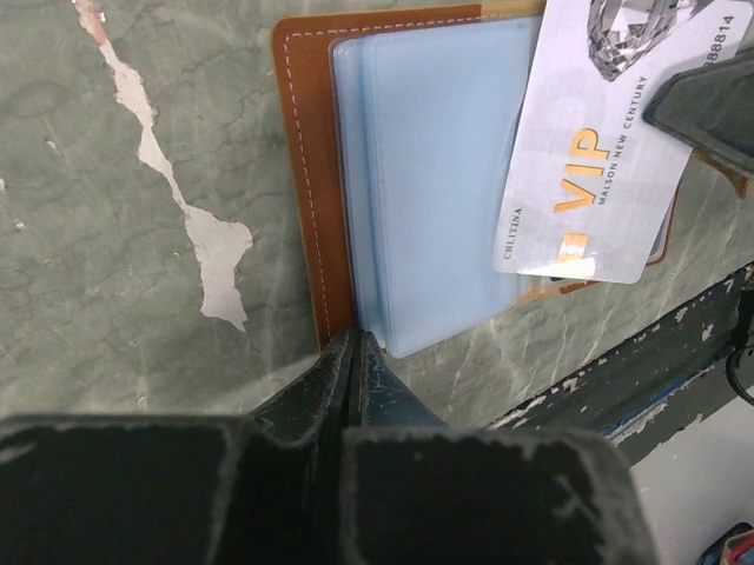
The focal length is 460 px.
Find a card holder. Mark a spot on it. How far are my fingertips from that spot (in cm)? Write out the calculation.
Where the fingertips would meet: at (379, 344), depth ≈ 14.9 cm
Card holder: at (430, 99), depth ≈ 11.8 cm
Ahead = object depth − fingertip depth = 11.8 − 14.9 = -3.1 cm
Right of the fingertips ≈ 1.3 cm
Down from the fingertips ≈ -6.7 cm
Total distance = √(ahead² + right² + down²) = √((-3.1)² + 1.3² + (-6.7)²) = 7.5 cm
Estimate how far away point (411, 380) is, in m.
0.178
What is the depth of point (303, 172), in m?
0.123
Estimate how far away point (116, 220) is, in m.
0.110
